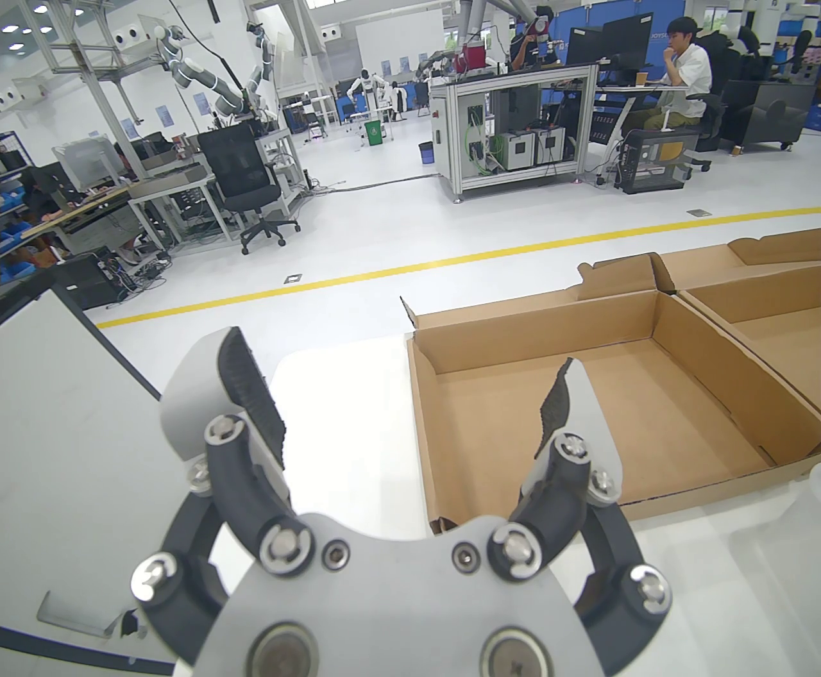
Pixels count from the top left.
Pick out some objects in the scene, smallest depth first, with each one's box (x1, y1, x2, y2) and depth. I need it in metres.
- open cardboard box: [408, 256, 821, 531], 0.296 m
- black computer monitor: [602, 12, 653, 71], 2.076 m
- black computer monitor: [565, 27, 605, 65], 2.375 m
- black computer tower: [615, 128, 699, 194], 2.389 m
- black computer tower: [49, 253, 128, 310], 2.516 m
- black office chair: [686, 94, 726, 172], 2.557 m
- black office chair: [198, 123, 301, 255], 2.793 m
- blue trash bin: [419, 142, 434, 165], 4.066 m
- whiteboard: [356, 9, 444, 76], 4.681 m
- green trash bin: [365, 120, 383, 146], 5.509 m

